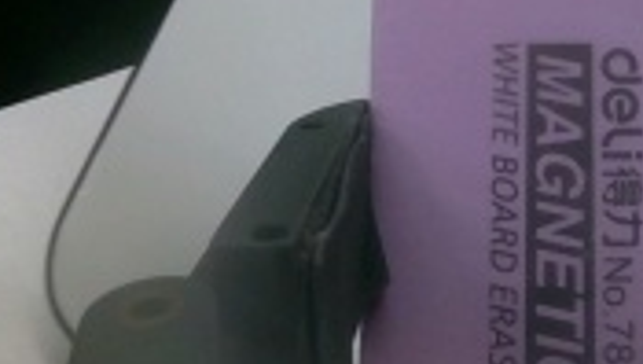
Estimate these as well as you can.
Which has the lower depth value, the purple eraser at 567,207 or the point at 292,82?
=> purple eraser at 567,207
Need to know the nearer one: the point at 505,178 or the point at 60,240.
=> point at 505,178
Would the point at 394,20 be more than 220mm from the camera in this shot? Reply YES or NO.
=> NO.
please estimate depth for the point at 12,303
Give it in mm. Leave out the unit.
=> 352
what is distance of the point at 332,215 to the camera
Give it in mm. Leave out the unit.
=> 79
